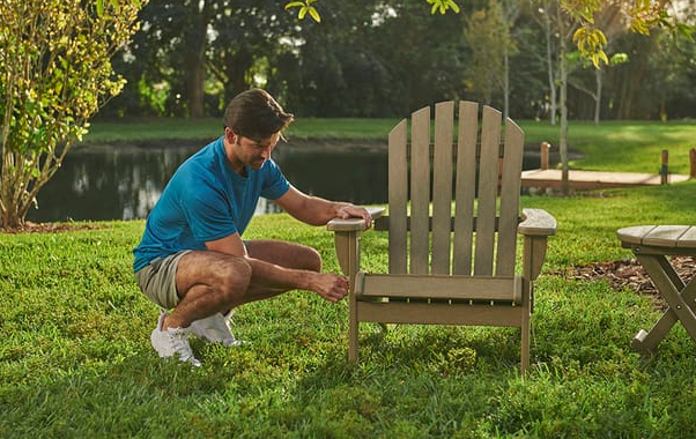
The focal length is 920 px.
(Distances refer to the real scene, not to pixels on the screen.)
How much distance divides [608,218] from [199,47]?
2579 cm

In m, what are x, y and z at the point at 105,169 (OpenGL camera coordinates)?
(-5.70, 1.18, -21.56)

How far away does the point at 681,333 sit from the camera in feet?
15.1

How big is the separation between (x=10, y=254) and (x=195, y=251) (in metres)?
3.48

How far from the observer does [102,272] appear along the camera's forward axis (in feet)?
20.9

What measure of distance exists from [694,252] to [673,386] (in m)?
0.59

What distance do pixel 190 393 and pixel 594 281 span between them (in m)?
3.33

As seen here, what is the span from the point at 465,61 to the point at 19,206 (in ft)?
111

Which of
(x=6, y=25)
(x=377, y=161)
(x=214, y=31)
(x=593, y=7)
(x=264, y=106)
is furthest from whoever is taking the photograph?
(x=214, y=31)

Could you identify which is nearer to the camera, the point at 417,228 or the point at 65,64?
the point at 417,228

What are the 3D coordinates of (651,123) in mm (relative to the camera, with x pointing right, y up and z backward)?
(13282, 4225, -40008)

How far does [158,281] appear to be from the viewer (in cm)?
412

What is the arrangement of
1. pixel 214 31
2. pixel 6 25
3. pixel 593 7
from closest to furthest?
pixel 593 7 → pixel 6 25 → pixel 214 31

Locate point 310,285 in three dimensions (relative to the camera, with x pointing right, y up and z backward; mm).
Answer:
(-158, -279, -3848)

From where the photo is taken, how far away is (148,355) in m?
4.26

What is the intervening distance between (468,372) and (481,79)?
33122 millimetres

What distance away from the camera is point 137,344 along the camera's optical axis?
4.51 meters

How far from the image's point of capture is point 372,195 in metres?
17.5

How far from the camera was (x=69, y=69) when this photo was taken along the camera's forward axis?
364 inches

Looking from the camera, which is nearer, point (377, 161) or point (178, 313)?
point (178, 313)

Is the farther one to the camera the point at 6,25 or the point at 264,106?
the point at 6,25

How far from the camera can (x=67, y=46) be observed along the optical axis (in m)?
9.14

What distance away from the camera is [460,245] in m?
4.52
